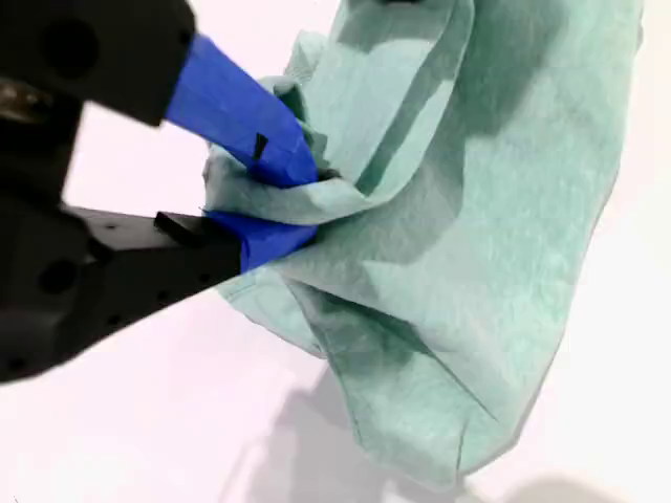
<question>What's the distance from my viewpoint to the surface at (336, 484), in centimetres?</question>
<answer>17.8 centimetres</answer>
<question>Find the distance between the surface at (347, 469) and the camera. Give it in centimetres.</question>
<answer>17.5 centimetres</answer>
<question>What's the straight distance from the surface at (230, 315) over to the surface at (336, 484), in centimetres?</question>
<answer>9.7 centimetres</answer>
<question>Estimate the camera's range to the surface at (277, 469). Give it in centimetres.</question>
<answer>19.5 centimetres</answer>
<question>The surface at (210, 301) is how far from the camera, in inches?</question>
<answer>9.3 inches</answer>
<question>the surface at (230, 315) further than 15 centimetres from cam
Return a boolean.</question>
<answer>True</answer>
